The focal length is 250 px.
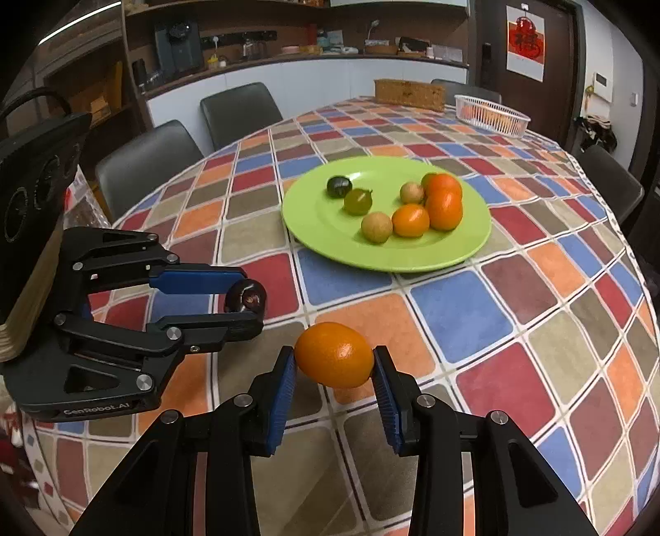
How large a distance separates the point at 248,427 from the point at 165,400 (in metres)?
0.13

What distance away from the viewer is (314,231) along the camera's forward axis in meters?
0.22

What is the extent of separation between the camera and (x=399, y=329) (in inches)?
6.74

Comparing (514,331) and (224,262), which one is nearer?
(514,331)

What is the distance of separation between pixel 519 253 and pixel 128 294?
16.73 inches

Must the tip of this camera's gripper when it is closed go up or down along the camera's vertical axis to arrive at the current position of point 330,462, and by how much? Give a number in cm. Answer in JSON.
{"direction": "down", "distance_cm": 6.4}

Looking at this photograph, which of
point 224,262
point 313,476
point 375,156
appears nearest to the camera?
point 313,476

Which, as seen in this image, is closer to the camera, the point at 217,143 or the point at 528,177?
the point at 528,177

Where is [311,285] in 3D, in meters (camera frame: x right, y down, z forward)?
(-0.018, 0.002, 0.203)

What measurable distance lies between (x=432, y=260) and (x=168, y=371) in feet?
0.60

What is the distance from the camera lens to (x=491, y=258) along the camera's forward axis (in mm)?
210

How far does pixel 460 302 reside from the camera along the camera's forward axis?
7.12 inches

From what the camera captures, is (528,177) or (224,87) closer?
(528,177)

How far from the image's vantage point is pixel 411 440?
0.207ft

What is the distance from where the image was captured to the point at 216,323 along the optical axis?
0.11m

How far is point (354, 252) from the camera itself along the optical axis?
7.92 inches

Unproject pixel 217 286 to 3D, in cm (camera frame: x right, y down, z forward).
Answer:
(-7.0, 0.2, 14.1)

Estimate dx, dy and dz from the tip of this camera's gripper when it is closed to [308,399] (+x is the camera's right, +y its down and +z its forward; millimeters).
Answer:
(-17, 34, 15)

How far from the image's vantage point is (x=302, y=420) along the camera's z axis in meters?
0.14

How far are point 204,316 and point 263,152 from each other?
433 mm

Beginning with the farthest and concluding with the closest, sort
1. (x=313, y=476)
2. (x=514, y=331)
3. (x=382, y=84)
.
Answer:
(x=382, y=84), (x=514, y=331), (x=313, y=476)

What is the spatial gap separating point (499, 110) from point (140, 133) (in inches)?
56.50

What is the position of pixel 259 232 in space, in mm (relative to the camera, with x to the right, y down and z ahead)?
(-78, -54, 256)

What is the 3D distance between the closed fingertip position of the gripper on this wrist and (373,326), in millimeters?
53

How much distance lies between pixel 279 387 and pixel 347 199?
0.671ft

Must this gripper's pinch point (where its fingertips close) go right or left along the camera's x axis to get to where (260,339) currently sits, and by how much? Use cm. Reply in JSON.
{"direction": "left", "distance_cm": 5.3}

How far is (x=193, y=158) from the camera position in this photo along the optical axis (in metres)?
0.71
